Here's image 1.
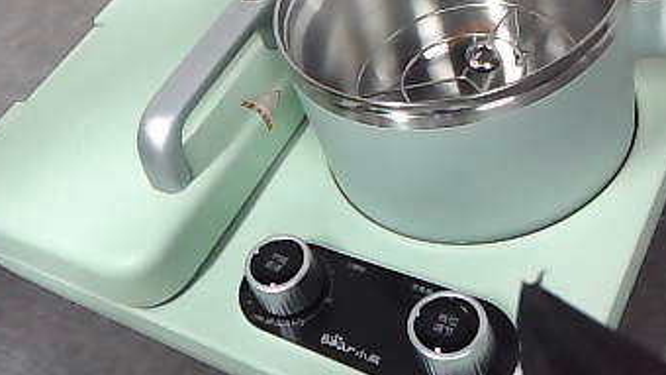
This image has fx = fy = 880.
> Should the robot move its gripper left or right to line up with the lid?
Right
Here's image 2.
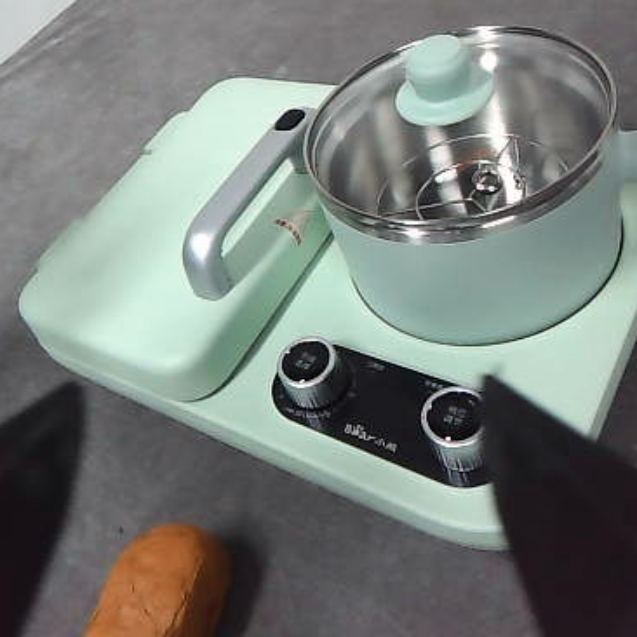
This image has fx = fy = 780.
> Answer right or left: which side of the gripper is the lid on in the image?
Right
